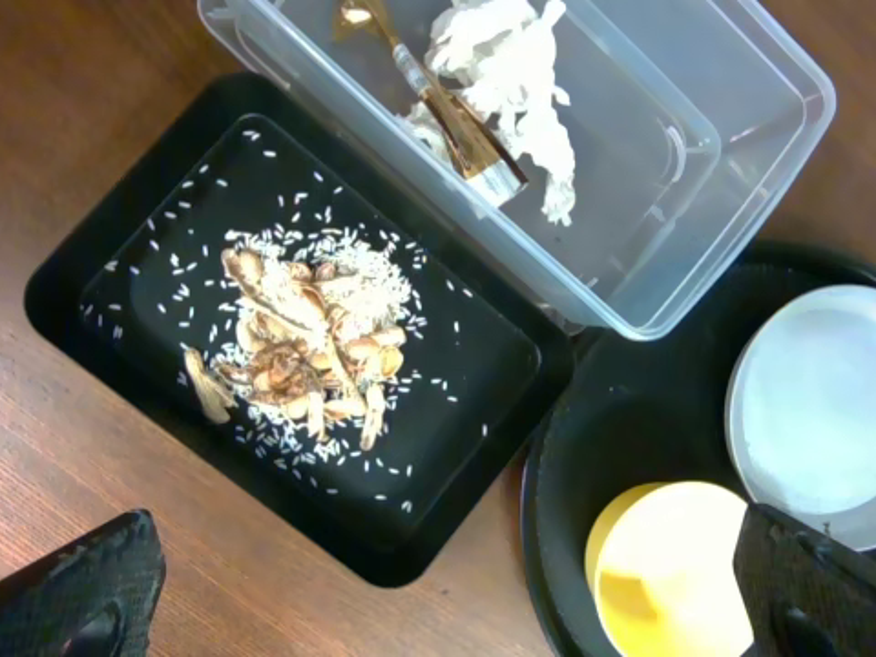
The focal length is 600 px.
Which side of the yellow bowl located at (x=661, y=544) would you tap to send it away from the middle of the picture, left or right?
left
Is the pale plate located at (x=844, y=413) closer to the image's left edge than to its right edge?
no
